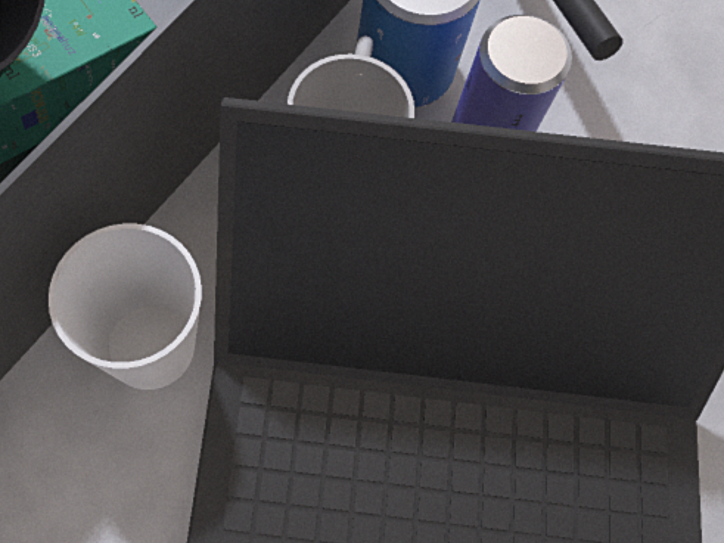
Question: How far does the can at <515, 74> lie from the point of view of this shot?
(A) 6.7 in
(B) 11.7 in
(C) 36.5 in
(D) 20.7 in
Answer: D

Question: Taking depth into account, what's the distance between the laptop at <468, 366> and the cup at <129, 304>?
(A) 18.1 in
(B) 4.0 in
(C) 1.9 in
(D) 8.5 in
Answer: D

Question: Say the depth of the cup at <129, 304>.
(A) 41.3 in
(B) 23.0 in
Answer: B

